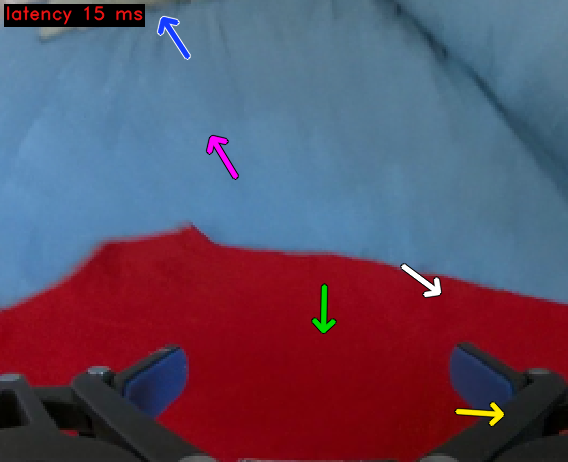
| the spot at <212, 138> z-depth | 47.6 cm |
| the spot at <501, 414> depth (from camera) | 7.0 cm |
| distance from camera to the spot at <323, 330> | 30.1 cm |
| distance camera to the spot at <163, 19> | 79.7 cm |
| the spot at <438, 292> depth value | 31.4 cm |
